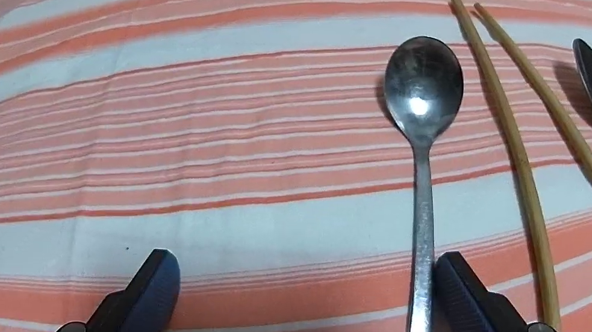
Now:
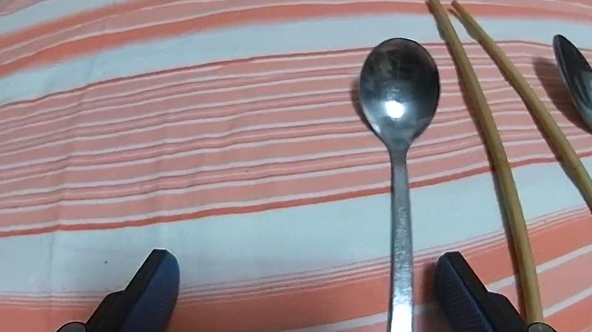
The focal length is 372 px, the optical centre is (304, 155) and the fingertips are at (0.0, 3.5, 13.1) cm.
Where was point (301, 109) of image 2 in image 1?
[326, 103]
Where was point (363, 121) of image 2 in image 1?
[387, 117]
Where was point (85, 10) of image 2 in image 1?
[109, 2]
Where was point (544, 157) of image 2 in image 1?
[564, 158]
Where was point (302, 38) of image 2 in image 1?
[328, 35]
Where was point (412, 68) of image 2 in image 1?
[437, 66]
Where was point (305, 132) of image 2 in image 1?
[330, 126]
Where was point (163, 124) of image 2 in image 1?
[188, 115]
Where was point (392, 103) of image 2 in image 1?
[417, 100]
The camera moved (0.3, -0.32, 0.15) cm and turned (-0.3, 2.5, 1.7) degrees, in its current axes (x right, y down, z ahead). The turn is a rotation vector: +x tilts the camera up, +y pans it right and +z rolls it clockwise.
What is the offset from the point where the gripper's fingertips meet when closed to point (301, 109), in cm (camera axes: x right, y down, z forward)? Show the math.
Same point in image 1: (326, 103)
Lens distortion: small
With the camera's turn undone = (326, 103) rotated by (0.3, -2.5, -1.7) degrees = (308, 101)
Shift in y = 101 - 109 = -8 px, too small to triangulate
Depth ≈ 14.9 cm
Right of the camera = (x - centre x) · depth / focal length = (301 - 304) · 14.9 / 372 = -0.1 cm
Down from the camera = (y - centre y) · depth / focal length = (109 - 155) · 14.9 / 372 = -1.8 cm
Offset = (right, down, depth) - fingertips = (-0.1, -1.8, 14.9) - (0.0, 3.5, 13.1) = (-0.1, -5.3, 1.8) cm
Between the fingers? no
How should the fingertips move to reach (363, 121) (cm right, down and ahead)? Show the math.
Same point in image 1: (387, 117)
Lens distortion: small
With the camera's turn undone = (387, 117) rotated by (0.3, -2.5, -1.7) degrees = (369, 113)
Shift in y = 113 - 121 = -8 px, too small to triangulate
Depth ≈ 14.6 cm
Right of the camera = (x - centre x) · depth / focal length = (363 - 304) · 14.6 / 372 = 2.3 cm
Down from the camera = (y - centre y) · depth / focal length = (121 - 155) · 14.6 / 372 = -1.3 cm
Offset = (right, down, depth) - fingertips = (2.3, -1.3, 14.6) - (0.0, 3.5, 13.1) = (2.3, -4.8, 1.5) cm
Between the fingers? no
